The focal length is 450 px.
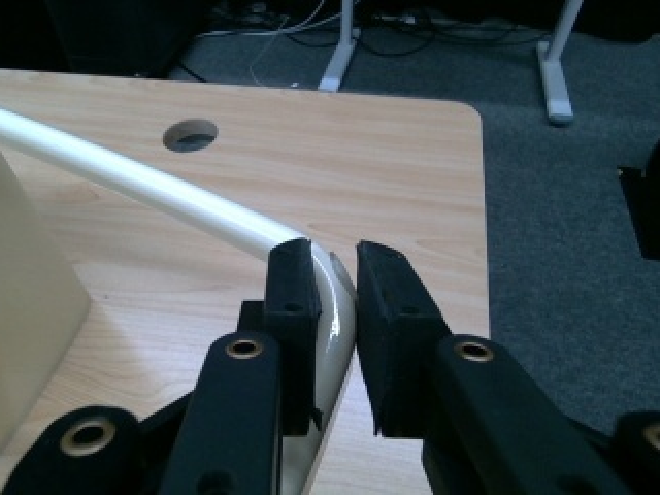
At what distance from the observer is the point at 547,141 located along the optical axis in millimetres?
1414

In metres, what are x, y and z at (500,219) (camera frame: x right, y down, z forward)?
(0.439, -0.072, 1.203)

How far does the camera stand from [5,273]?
0.213m

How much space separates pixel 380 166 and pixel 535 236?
933 millimetres

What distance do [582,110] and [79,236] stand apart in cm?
162.2

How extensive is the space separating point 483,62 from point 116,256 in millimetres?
1735

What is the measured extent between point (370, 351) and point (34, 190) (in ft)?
1.214

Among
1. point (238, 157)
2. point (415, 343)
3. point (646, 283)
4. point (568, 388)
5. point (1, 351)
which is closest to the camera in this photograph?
point (415, 343)

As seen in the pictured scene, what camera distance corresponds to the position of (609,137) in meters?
1.421

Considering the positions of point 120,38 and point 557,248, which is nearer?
point 557,248

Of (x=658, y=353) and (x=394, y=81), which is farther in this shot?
(x=394, y=81)

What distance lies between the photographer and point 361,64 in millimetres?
1720

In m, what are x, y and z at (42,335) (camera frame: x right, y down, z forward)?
(-0.166, 0.051, 0.245)

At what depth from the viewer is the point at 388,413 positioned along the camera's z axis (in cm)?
7.8

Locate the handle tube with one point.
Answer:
(116, 176)

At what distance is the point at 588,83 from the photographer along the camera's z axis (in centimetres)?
161.9

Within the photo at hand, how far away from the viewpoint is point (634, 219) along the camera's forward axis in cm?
119.4

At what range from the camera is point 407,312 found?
0.255 ft
